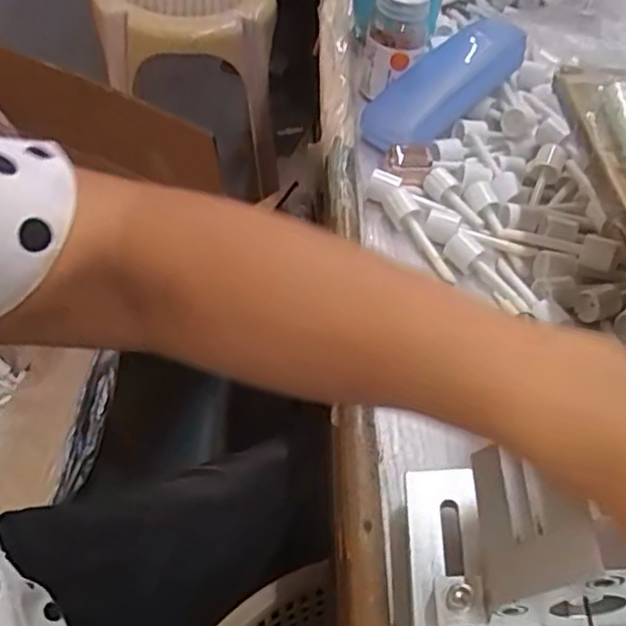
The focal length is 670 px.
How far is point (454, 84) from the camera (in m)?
0.498
